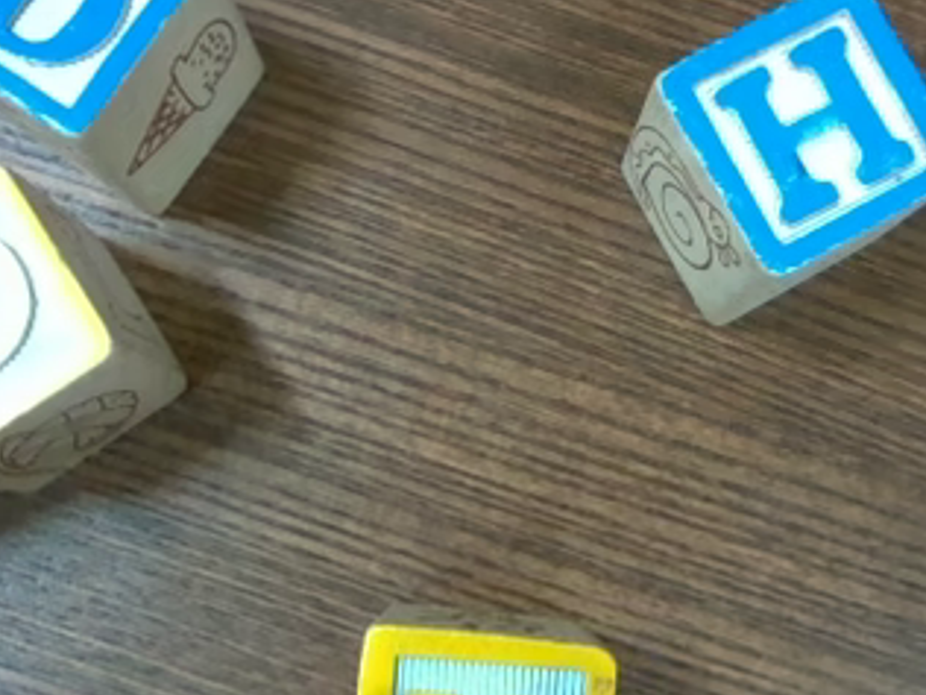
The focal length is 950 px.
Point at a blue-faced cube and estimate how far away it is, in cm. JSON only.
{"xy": [795, 145], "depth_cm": 11.7}
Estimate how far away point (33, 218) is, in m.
0.12
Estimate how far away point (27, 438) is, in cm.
12.0
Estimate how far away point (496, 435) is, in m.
0.14
